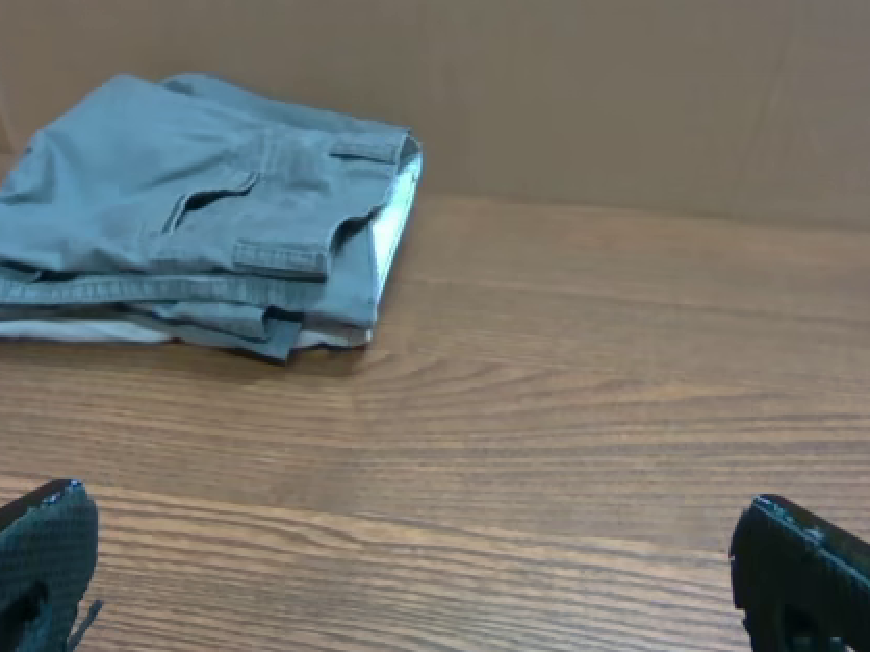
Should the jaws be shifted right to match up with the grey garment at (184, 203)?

no

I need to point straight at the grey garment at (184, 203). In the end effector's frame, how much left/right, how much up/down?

left: 13.7 cm, down: 5.9 cm

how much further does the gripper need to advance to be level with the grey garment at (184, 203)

29.9 cm

